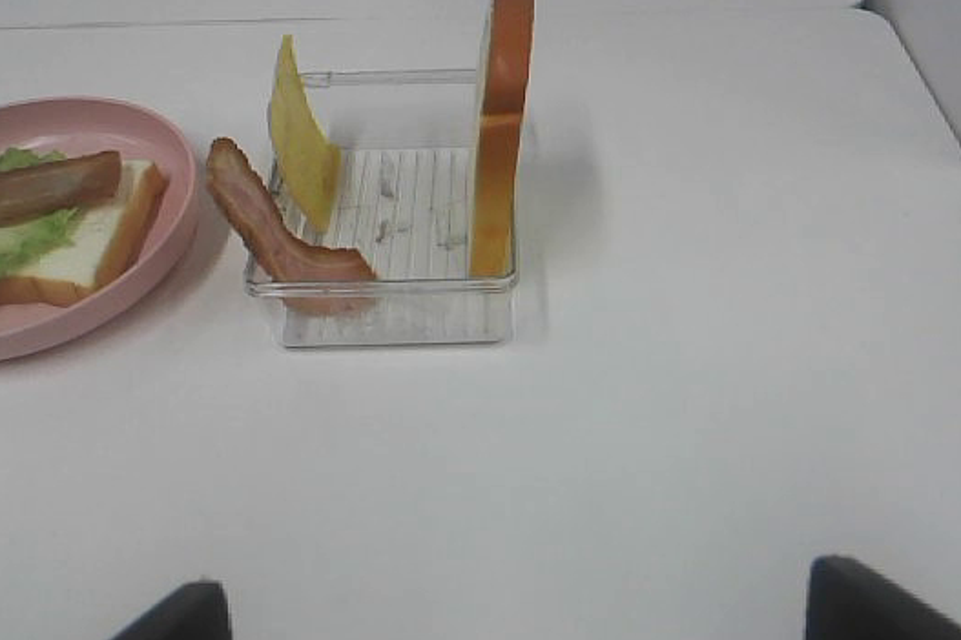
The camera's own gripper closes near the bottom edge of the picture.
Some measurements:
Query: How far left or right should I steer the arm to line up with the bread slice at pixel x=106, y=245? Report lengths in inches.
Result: Just about 8.1 in left.
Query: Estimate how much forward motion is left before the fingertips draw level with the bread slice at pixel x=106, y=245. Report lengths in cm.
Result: About 39.4 cm along the axis.
